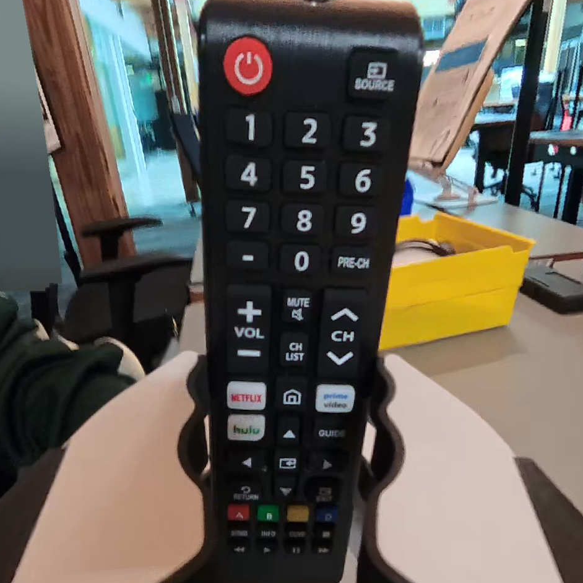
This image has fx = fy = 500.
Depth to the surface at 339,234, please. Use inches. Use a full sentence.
The surface at 339,234 has a depth from the camera of 4.5 in.
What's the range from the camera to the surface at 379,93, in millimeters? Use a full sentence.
The surface at 379,93 appears at a camera distance of 106 mm.
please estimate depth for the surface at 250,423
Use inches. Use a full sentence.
The camera sees the surface at 250,423 at a depth of 5.1 in.
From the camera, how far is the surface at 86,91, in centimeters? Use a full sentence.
The surface at 86,91 sits 178.7 cm from the camera.
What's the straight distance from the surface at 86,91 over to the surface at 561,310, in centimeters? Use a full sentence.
Going straight from the surface at 86,91 to the surface at 561,310 covers 165.8 cm.
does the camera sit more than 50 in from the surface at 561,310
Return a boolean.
false
